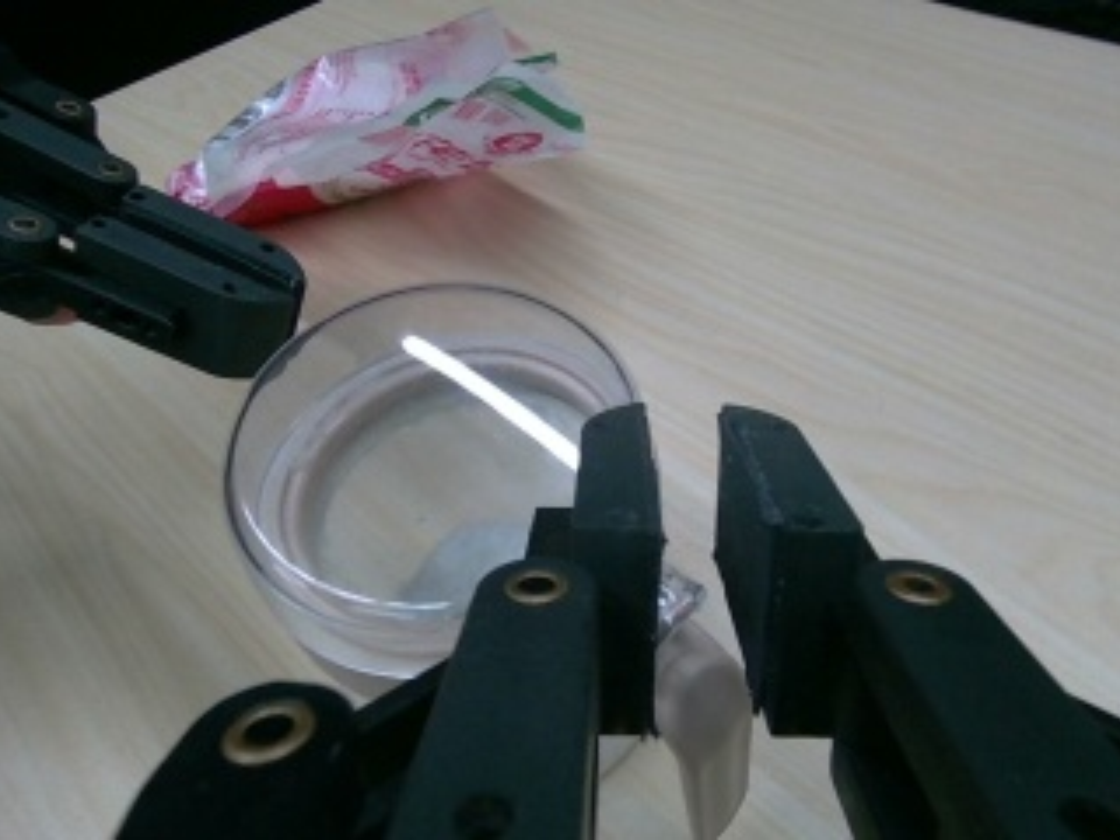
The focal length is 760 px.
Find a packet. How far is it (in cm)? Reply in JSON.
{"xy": [435, 103], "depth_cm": 27.1}
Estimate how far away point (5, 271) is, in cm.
15.0
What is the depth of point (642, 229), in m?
0.345
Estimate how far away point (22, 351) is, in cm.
31.6
